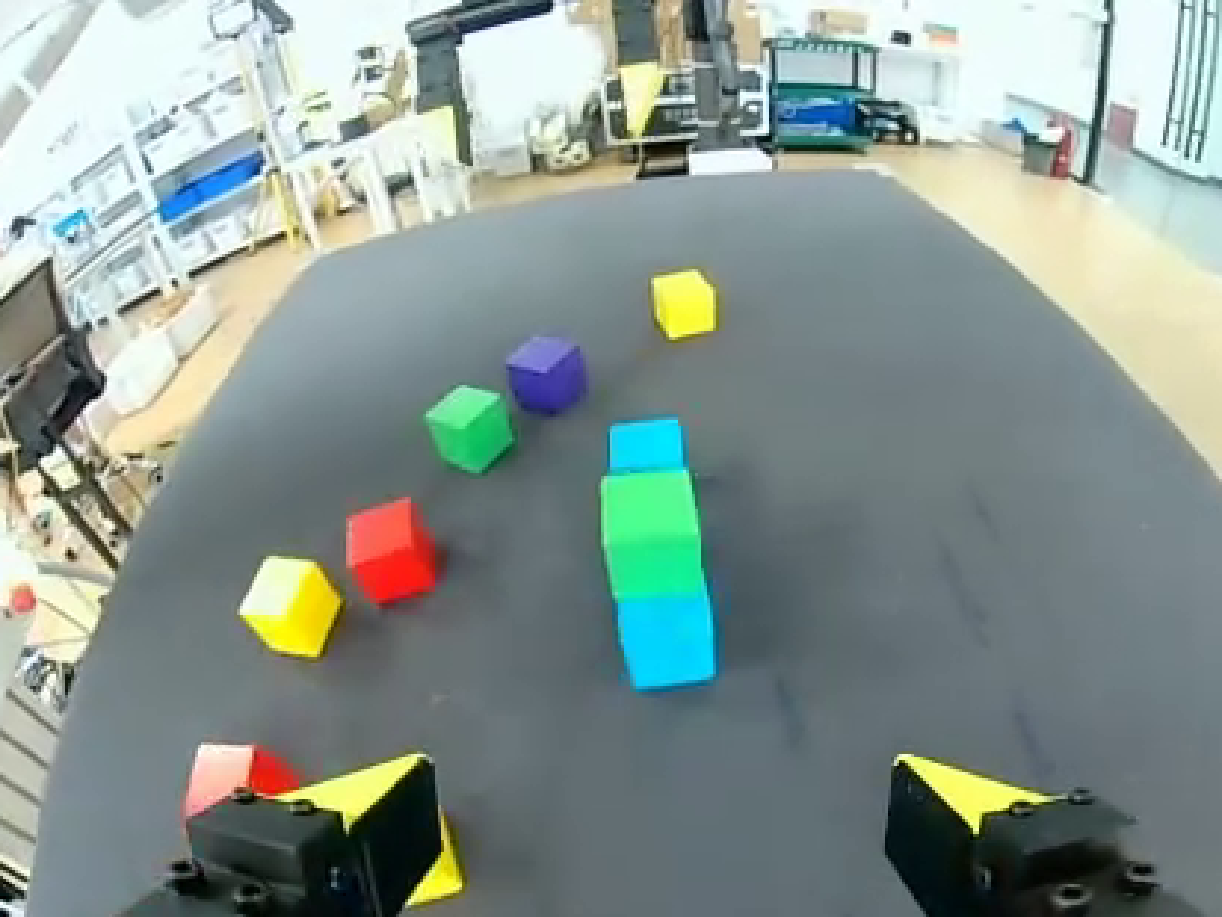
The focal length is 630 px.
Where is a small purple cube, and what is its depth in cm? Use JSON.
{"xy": [551, 368], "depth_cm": 31.1}
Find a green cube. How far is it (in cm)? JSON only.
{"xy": [471, 427], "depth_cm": 28.7}
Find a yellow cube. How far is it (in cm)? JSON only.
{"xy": [294, 604], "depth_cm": 21.9}
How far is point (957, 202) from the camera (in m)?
2.648
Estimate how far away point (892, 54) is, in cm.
326.5
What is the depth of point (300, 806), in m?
0.069
